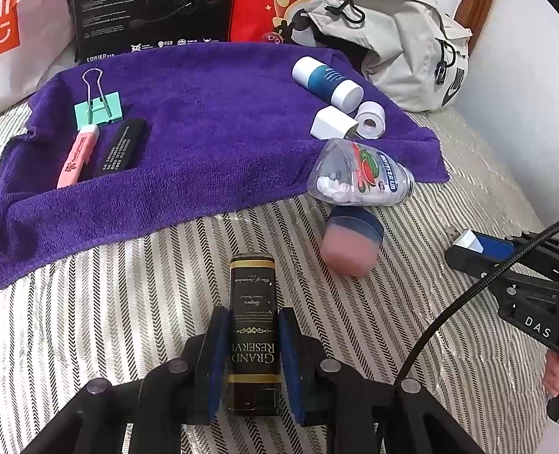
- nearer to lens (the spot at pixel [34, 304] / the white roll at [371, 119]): The spot at pixel [34, 304].
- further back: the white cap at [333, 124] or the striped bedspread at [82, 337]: The white cap.
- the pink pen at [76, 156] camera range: 6 in.
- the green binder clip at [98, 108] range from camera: 7 in.
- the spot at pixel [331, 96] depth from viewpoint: 10 in.
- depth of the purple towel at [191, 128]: 8 in.
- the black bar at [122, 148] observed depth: 6 in.
